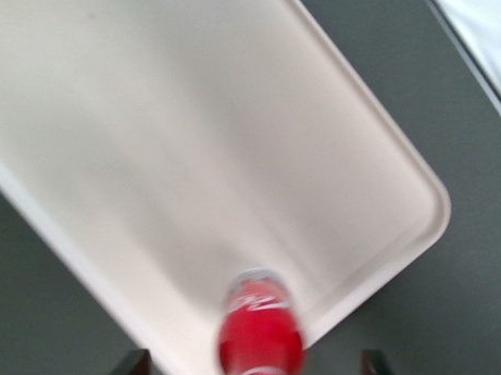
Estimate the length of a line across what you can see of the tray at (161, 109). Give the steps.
Real size ≈ 26.8 cm
Opposite edges: (43, 238), (309, 16)
Apparent size = √((309 - 43)² + (238 - 16)²) = 346 px
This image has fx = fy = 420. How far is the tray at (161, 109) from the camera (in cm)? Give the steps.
Depth = focal length × real size / apparent size = 420 × 26.8 / 346 = 32.5 cm
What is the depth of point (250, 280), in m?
0.33
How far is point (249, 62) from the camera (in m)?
0.33
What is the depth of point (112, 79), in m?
0.32
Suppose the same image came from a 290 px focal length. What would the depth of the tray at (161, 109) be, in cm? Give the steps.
Depth = focal length × real size / apparent size = 290 × 26.8 / 346 = 22.5 cm
